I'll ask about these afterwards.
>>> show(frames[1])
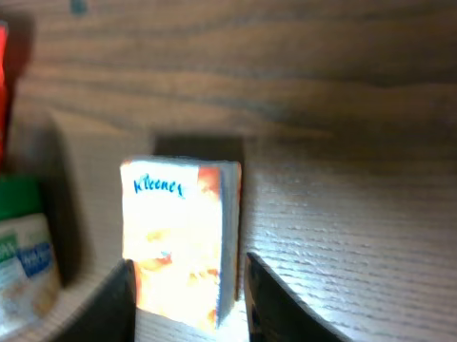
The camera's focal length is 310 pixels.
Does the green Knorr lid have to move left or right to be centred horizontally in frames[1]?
right
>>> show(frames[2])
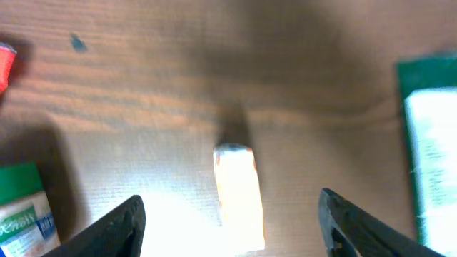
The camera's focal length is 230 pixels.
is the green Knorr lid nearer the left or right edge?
left
